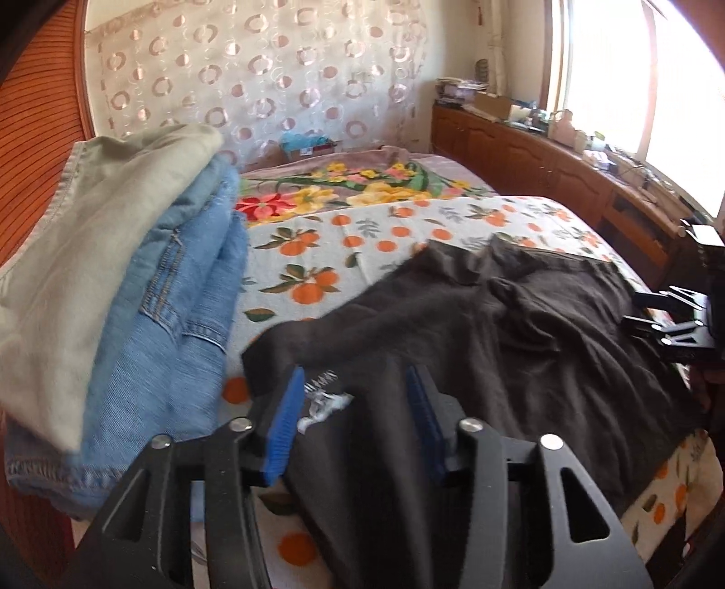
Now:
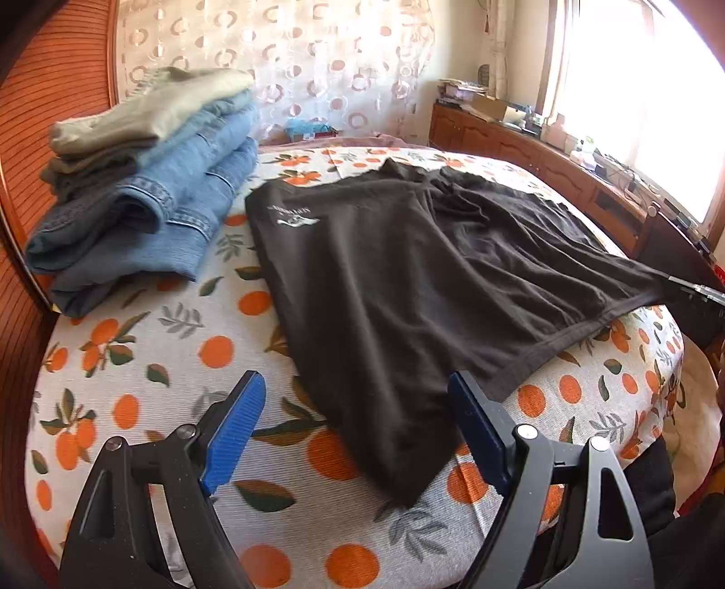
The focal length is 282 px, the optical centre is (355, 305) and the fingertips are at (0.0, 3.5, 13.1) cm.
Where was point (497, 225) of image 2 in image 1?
[568, 358]
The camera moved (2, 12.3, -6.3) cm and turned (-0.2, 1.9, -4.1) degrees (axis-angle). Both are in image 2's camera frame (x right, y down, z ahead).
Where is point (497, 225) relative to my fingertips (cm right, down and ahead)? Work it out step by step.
Same point in image 1: (568, 358)
Lens distortion: too large to triangulate
Depth ≈ 22.6 cm
Right of the camera ≈ 12.9 cm
Down from the camera ≈ -7.3 cm
From the fingertips = (right, down, depth) - fingertips = (12.9, -7.3, 22.6) - (0.0, 3.5, 13.1) = (12.9, -10.8, 9.5) cm
Is that point where the fingertips would close? no
